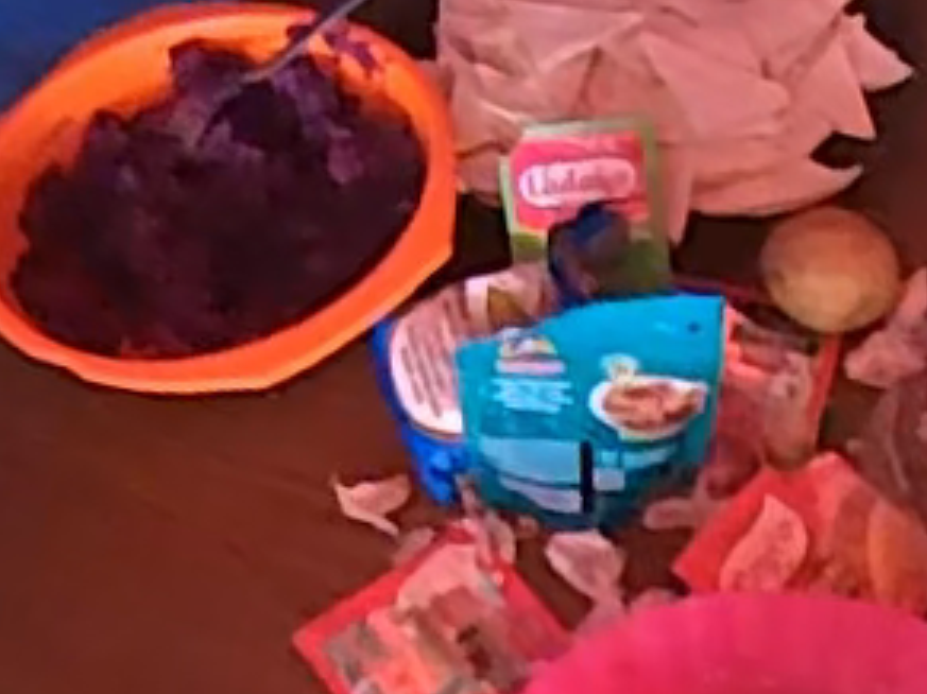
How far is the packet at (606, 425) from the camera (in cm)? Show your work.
Edges: (458, 401), (719, 401)
True size ≈ 9.3 cm
Size in the image = 719 - 458 = 261 px
Focal length ≈ 1840 px
Distance from the camera = focal length * true size / size in the image = 1840 * 9.3 / 261 = 65.6 cm
